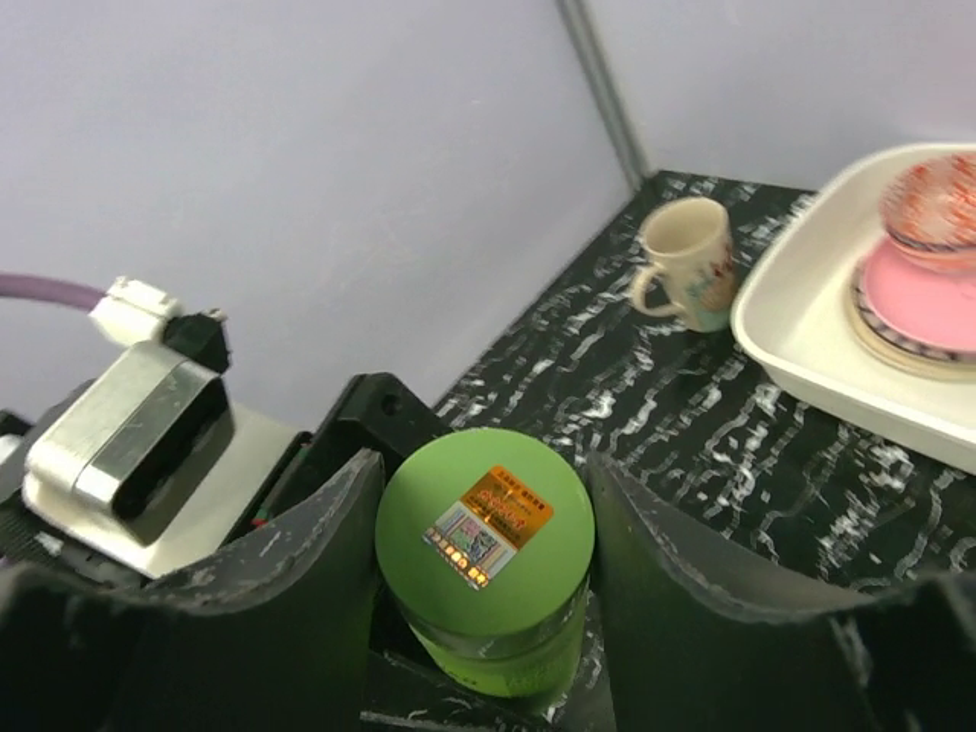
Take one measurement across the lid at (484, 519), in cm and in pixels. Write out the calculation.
Physical size: about 4.5 cm
Edges: (484, 429), (484, 636)
Apparent size = 636 - 429 = 207 px
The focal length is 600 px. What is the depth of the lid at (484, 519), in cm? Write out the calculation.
Distance = focal length * physical size / apparent size = 600 * 4.5 / 207 = 13.0 cm
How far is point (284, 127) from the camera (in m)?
0.672
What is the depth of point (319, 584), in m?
0.075
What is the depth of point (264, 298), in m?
0.727
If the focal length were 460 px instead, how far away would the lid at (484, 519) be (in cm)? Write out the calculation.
Distance = focal length * physical size / apparent size = 460 * 4.5 / 207 = 10.0 cm
